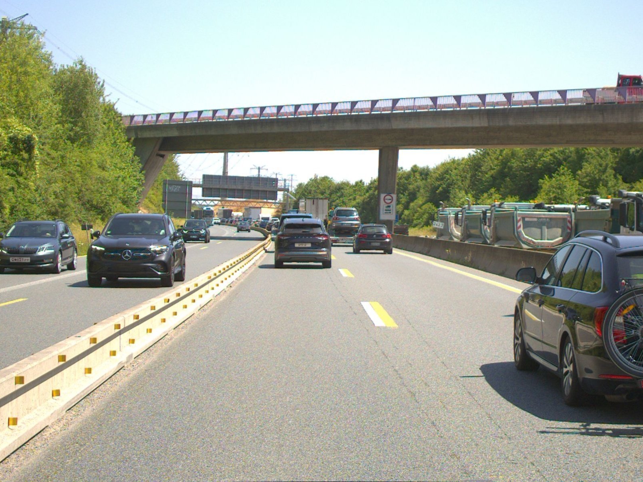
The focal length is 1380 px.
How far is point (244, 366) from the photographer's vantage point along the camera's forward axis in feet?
46.8

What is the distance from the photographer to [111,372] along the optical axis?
40.9 ft

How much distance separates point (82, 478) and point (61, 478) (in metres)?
0.13

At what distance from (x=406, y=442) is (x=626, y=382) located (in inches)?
70.8

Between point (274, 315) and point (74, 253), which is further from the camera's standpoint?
point (74, 253)

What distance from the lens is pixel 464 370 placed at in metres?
14.2

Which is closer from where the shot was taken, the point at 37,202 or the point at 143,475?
the point at 143,475

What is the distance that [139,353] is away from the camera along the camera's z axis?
565 inches

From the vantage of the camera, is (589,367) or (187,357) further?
(187,357)

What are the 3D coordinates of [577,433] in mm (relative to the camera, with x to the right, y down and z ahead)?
(1862, 1391, 9989)

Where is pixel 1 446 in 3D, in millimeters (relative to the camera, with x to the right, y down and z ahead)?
(-1948, 1238, 8393)

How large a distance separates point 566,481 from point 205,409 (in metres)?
3.79

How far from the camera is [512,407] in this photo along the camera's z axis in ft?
37.3

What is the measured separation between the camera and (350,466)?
8552 millimetres

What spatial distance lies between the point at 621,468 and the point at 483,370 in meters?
5.66

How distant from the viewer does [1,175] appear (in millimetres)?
52433

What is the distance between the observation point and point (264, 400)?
11512mm

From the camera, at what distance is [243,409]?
11.0m

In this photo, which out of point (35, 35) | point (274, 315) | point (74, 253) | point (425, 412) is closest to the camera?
point (425, 412)

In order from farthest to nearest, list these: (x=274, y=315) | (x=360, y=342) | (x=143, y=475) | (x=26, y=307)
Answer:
(x=26, y=307) > (x=274, y=315) > (x=360, y=342) > (x=143, y=475)

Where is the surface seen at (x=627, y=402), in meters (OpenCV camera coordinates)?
(2.28, 1.20, 10.24)

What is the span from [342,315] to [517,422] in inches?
461

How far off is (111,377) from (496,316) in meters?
10.8
